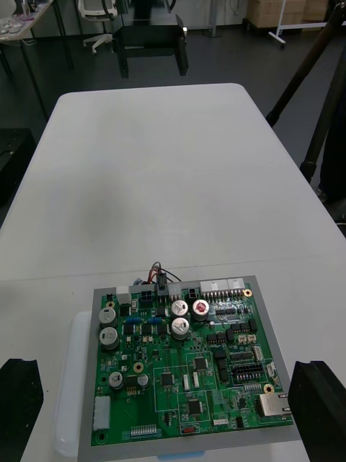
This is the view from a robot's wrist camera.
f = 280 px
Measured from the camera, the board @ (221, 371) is 26.5 centimeters away.
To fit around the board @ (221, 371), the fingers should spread 17.1 centimeters.
